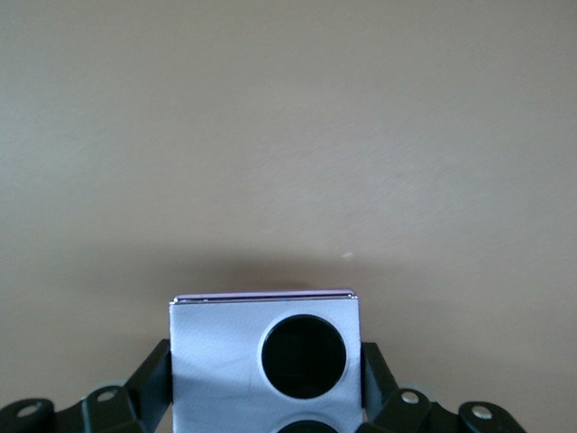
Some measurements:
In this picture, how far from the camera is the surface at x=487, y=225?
7.9 inches
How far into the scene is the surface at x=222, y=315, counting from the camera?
5.2 inches
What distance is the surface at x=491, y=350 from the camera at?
7.8 inches
